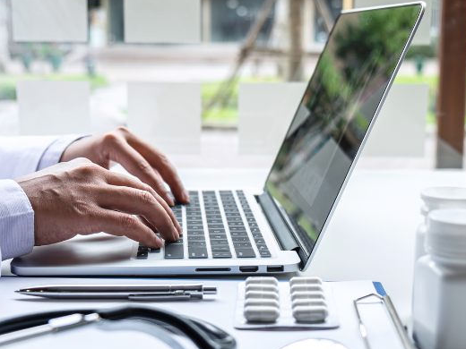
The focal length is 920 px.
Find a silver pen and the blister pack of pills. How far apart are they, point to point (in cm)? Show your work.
Silver pen: pixel (121, 292), depth ≈ 61.5 cm
Blister pack of pills: pixel (285, 304), depth ≈ 59.9 cm
Offset in the image plane ≈ 10.9 cm
Depth offset = 61.5 - 59.9 = 1.6 cm
Total distance = √(offset in the image plane² + depth offset²) = √(10.9² + 1.6²) = 11.0 cm
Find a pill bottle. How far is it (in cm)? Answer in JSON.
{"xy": [458, 288], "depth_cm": 52.9}
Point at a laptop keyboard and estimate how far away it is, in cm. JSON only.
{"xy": [213, 230], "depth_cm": 75.8}
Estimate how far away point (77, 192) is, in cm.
69.3
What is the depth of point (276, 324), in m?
0.577
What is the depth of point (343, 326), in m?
0.580
